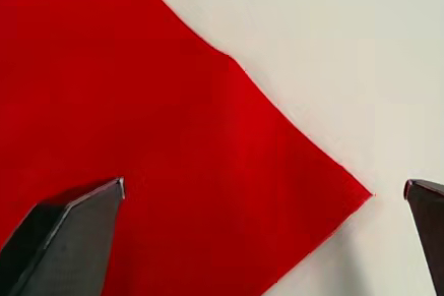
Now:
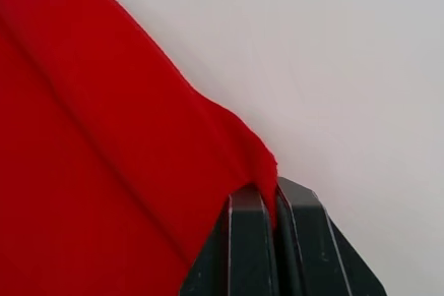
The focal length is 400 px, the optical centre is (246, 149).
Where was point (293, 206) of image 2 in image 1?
on the gripper
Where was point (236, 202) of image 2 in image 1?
on the gripper
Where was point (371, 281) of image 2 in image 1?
on the gripper
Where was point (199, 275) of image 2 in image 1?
on the gripper
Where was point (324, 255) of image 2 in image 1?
on the gripper
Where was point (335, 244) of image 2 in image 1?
on the gripper
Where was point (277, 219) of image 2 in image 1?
on the gripper
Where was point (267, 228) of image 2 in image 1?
on the gripper
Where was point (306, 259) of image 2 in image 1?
on the gripper
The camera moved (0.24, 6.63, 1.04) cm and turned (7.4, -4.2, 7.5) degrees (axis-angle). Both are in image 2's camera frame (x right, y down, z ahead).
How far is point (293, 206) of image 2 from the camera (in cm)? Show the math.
Match in image 1: it moves with the camera, so can't triangulate
Depth by eye ≈ 7.2 cm
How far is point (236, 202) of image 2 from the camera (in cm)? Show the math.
Match in image 1: it moves with the camera, so can't triangulate
Depth by eye ≈ 7.6 cm
